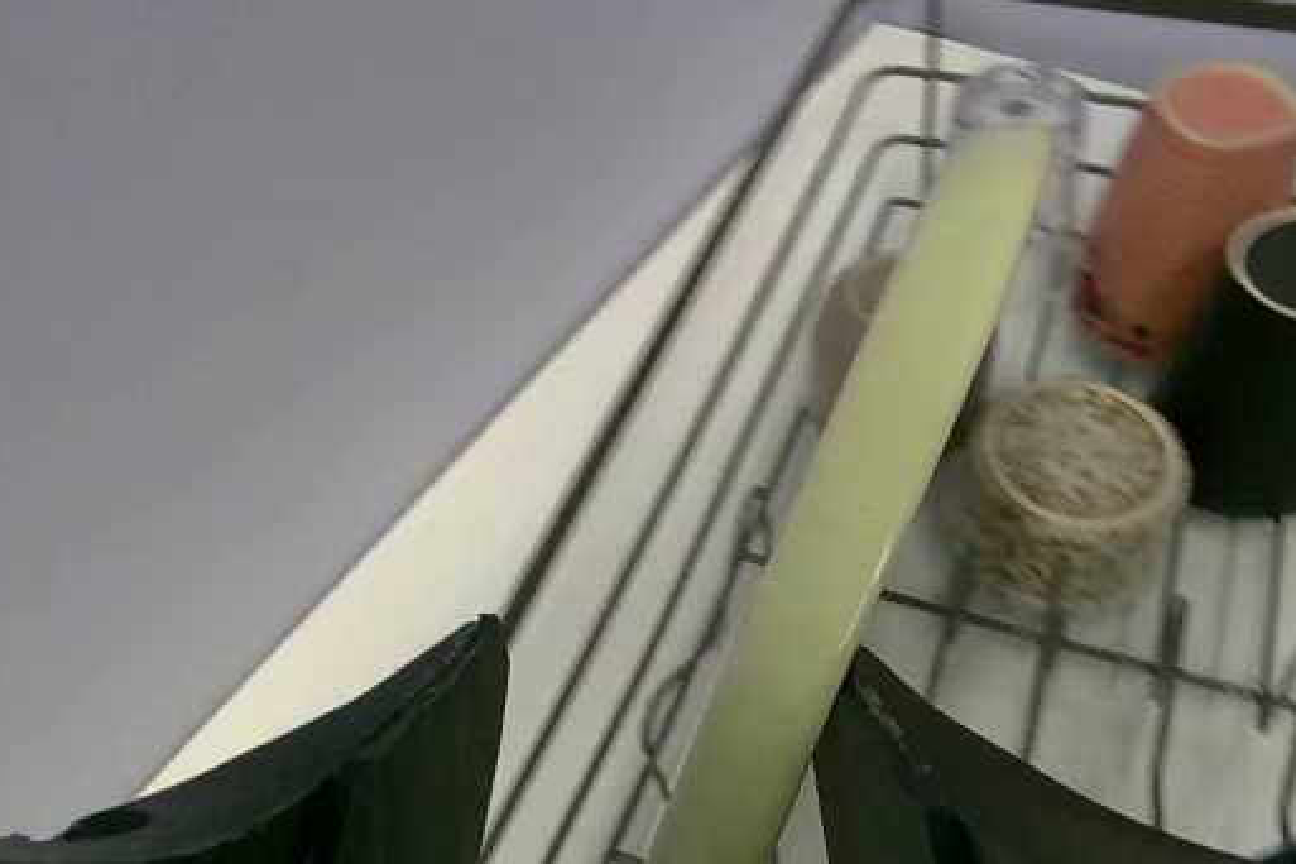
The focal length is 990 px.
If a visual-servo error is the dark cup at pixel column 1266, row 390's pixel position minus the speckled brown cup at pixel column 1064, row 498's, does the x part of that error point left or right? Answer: right
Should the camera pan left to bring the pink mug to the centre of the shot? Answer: no
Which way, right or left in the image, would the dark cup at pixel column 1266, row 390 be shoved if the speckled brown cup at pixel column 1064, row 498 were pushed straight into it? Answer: right
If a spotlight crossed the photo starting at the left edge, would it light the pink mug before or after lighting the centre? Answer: after
